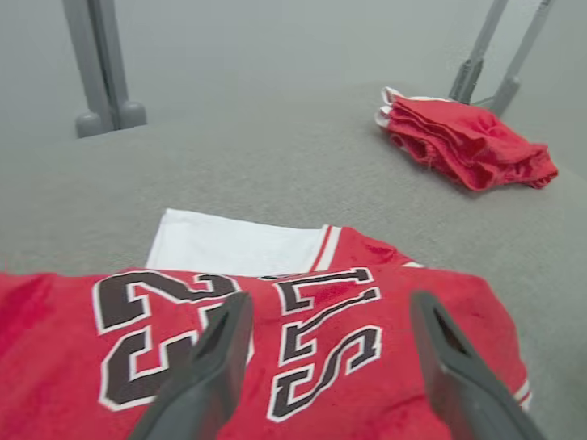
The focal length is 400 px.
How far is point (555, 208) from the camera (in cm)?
44.7
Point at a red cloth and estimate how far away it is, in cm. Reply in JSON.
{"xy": [454, 137], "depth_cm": 39.7}
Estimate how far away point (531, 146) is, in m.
0.432
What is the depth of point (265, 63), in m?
0.767
